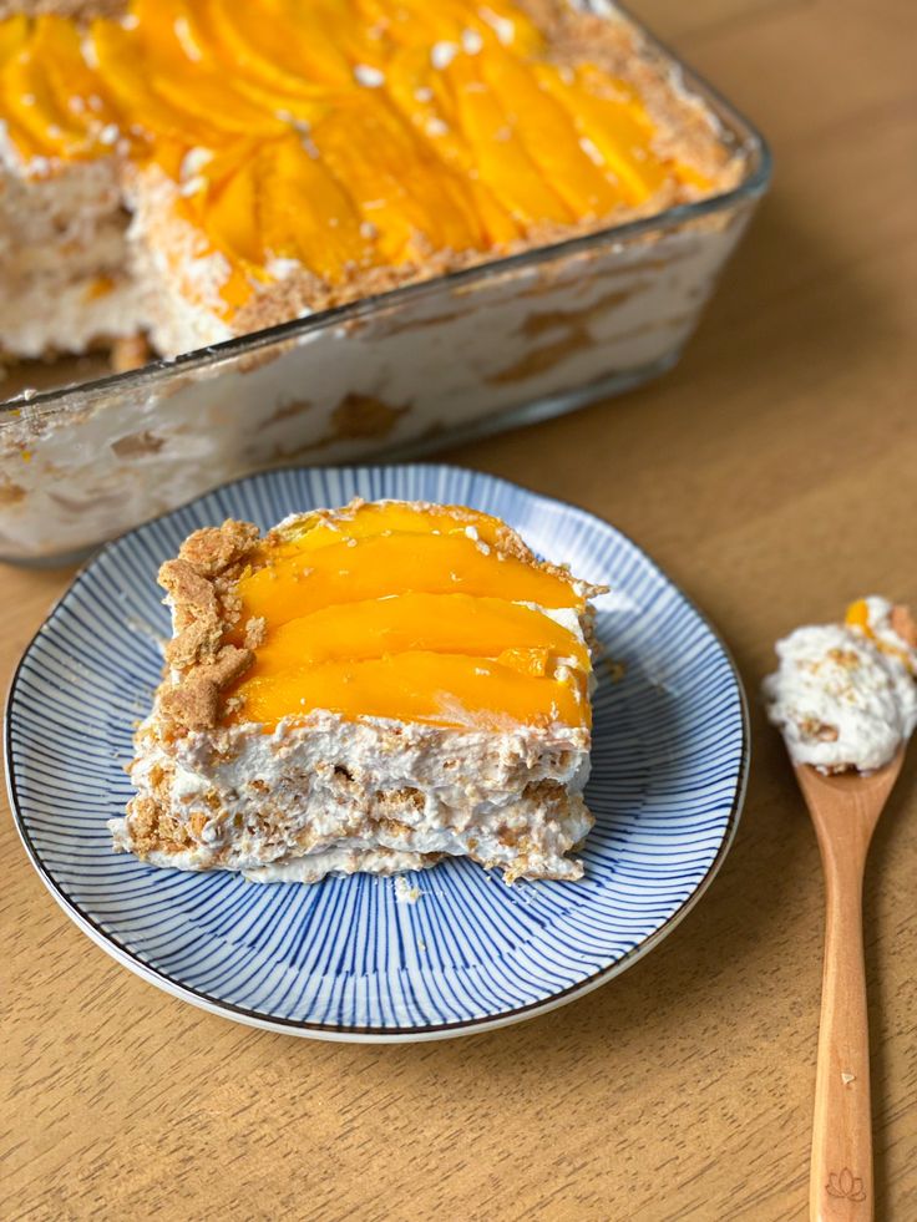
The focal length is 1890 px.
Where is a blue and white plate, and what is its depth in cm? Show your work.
Location: (370, 918)
Opposite edges: (11, 794), (739, 799)
Size in pixels = √((739 - 11)² + (799 - 794)²) = 728 px
Actual size ≈ 16.0 cm
Depth = focal length × actual size / size in pixels = 1890 × 16.0 / 728 = 41.5 cm
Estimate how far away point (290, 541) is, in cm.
42.7
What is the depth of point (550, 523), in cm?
48.2
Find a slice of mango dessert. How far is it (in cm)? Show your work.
Location: (368, 699)
Opposite edges: (140, 729), (588, 673)
Size in pixels = √((588 - 140)² + (729 - 673)²) = 451 px
Actual size ≈ 9.7 cm
Depth = focal length × actual size / size in pixels = 1890 × 9.7 / 451 = 40.6 cm
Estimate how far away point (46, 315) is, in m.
0.55
